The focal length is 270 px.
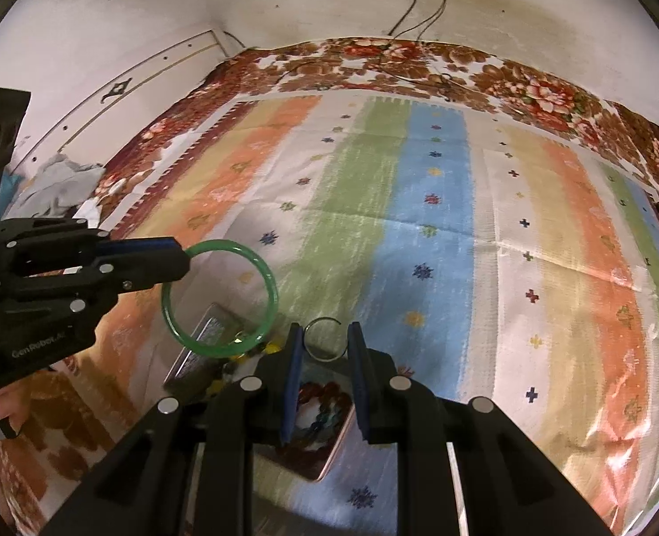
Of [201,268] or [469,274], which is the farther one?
[201,268]

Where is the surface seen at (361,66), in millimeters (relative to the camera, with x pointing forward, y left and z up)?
(689, -103, 640)

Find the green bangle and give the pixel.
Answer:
[221, 299]

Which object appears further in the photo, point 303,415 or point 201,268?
point 201,268

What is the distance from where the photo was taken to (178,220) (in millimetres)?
384

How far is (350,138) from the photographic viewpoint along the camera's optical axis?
454mm

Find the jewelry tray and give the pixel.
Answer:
(327, 450)

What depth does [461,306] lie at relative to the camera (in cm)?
25.7

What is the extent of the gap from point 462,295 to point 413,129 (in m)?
0.355

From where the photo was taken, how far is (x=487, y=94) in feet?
1.863

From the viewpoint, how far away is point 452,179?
363 mm

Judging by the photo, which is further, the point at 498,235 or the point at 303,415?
the point at 498,235

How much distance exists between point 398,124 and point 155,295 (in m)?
0.511

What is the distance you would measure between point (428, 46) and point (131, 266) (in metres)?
1.054

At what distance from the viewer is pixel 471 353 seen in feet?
0.740

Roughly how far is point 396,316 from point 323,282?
0.284ft

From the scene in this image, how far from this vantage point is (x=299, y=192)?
0.382 metres

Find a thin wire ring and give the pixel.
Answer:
(325, 340)

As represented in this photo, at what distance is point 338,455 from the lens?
19.0 centimetres

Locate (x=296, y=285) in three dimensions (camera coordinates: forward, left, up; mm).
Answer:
(298, 36, -20)
